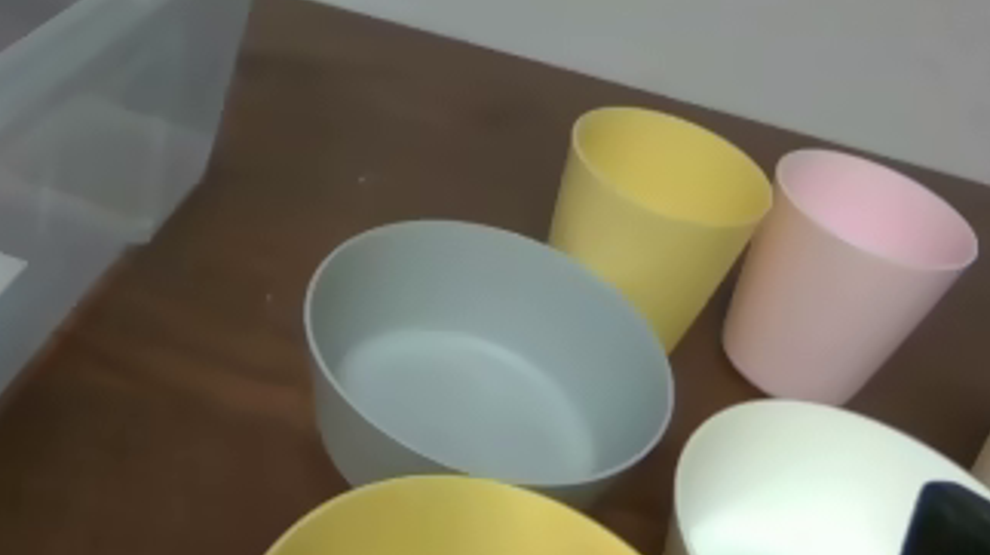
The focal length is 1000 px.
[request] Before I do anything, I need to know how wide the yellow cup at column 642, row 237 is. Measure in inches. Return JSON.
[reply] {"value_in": 2.7}
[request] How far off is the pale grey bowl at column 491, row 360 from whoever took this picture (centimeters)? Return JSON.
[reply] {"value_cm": 36.8}
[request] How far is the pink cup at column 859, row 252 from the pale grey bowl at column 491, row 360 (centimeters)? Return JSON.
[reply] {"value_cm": 13.4}
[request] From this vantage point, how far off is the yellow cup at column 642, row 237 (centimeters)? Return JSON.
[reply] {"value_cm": 34.1}
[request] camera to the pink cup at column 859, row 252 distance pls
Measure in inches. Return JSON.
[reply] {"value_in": 13.4}
